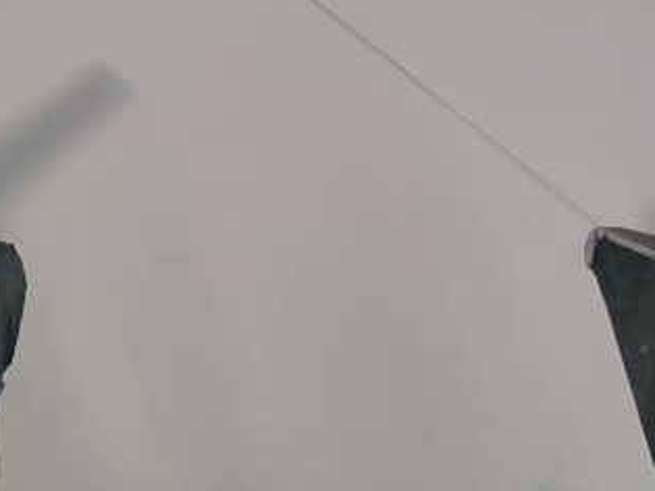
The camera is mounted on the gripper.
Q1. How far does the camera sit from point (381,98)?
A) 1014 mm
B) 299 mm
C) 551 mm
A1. B)

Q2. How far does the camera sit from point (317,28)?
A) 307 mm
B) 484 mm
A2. A)

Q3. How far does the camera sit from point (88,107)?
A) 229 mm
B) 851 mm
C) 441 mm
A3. A)

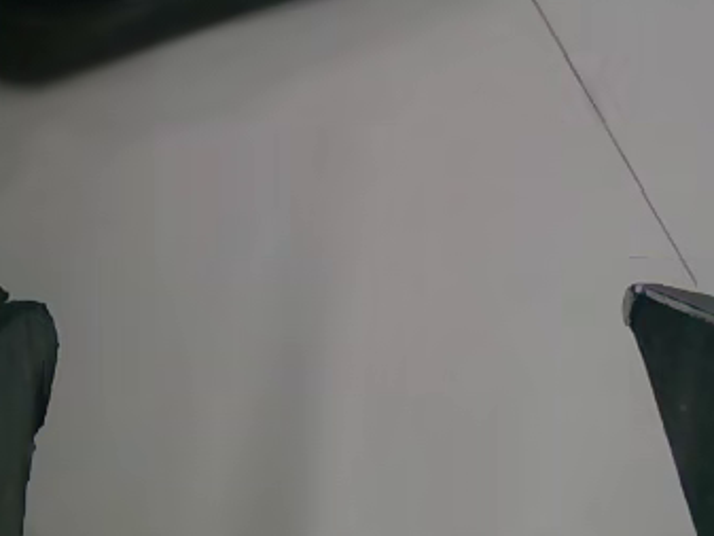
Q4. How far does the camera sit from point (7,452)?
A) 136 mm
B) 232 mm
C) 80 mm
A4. C)

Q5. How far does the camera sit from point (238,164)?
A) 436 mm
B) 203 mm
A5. B)

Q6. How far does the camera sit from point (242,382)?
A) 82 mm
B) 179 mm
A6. B)

